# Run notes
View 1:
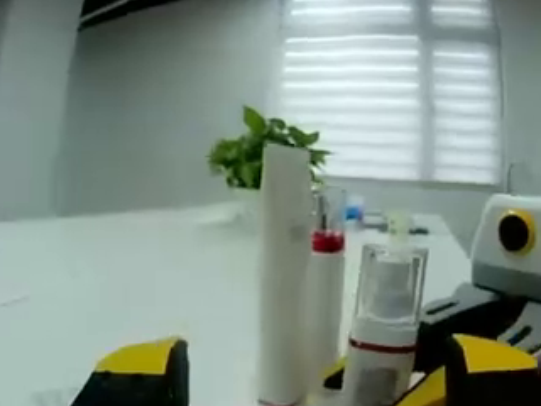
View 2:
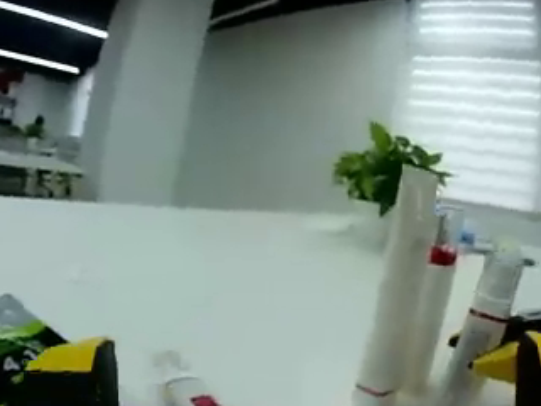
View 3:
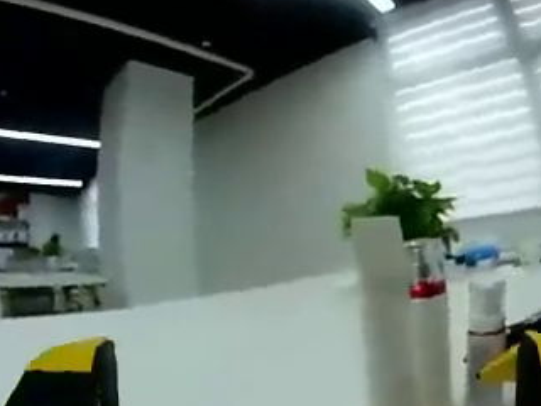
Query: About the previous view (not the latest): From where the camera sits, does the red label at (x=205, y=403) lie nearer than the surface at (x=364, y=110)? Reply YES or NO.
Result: YES.
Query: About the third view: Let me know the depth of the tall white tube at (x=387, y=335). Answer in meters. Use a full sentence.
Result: The distance between the lens and the tall white tube at (x=387, y=335) is 0.22 meters.
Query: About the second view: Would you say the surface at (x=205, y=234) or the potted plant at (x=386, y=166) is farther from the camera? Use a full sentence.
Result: From the camera's viewpoint, the farther of the surface at (x=205, y=234) and the potted plant at (x=386, y=166) is the potted plant at (x=386, y=166).
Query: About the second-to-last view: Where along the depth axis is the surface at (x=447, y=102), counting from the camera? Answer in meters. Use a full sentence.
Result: Judging by eye, the surface at (x=447, y=102) is 2.31 meters from the camera.
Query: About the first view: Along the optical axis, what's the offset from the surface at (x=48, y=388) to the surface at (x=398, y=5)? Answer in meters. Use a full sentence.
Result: Along the optical axis, the surface at (x=398, y=5) lies beyond the surface at (x=48, y=388) by 2.06 meters.
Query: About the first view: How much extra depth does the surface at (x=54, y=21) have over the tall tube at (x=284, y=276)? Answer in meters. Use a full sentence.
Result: From the viewpoint, the surface at (x=54, y=21) is farther than the tall tube at (x=284, y=276) by approximately 2.07 meters.
